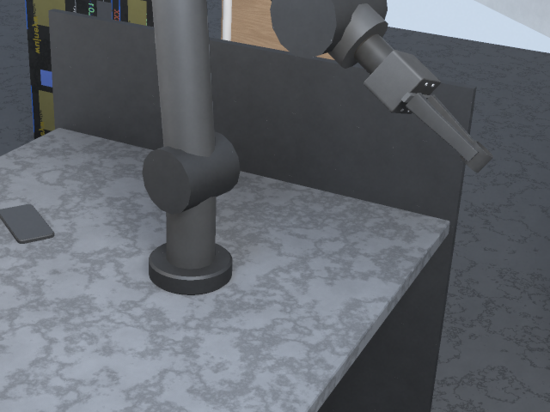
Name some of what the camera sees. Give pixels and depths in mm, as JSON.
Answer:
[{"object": "cap", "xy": [479, 157], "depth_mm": 1217}]

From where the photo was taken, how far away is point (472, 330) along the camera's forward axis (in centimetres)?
278.9

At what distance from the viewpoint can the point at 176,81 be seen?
1.486m

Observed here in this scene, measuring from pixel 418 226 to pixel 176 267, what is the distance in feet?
1.696

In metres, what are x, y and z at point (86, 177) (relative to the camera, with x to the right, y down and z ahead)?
(-0.391, -0.060, 2.014)

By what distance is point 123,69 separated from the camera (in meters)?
2.116

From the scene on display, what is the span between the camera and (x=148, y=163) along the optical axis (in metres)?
1.555

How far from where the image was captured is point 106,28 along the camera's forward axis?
82.48 inches

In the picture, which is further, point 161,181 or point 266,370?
point 161,181

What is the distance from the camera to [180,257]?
1609 mm

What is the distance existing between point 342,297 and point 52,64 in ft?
3.167

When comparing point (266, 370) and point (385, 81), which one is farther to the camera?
point (266, 370)

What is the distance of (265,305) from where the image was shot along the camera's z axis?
1.589 meters

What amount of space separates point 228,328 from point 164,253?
211 mm

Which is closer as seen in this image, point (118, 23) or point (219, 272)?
point (219, 272)

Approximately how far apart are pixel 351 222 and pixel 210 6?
437.3cm

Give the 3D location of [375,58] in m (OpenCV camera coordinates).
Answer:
(0.130, -0.190, 1.252)

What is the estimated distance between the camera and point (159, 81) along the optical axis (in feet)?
4.968
